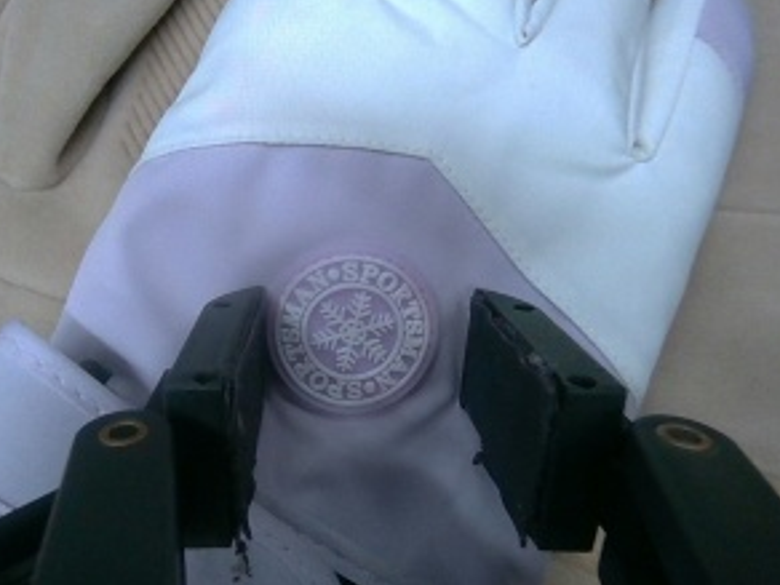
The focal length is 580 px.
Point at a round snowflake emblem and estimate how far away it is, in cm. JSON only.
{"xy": [353, 329], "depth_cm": 9.8}
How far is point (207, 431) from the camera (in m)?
0.070
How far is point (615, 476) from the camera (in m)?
0.069
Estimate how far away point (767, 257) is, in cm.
12.0
